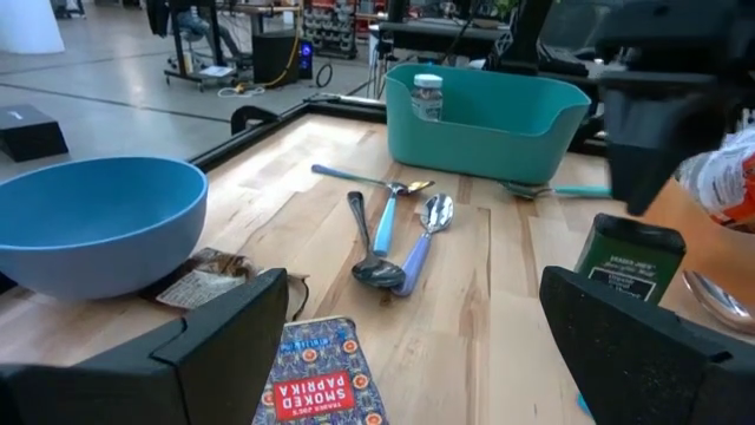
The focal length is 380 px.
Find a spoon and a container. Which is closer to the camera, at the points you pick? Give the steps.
Spoon: at (375, 272), depth ~ 31.6 cm
Container: at (499, 139), depth ~ 47.3 cm
Compare the depths: 31.6 < 47.3
Closer to the camera: spoon
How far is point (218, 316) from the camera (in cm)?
7.5
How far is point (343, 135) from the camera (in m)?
0.668
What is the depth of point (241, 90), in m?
4.527
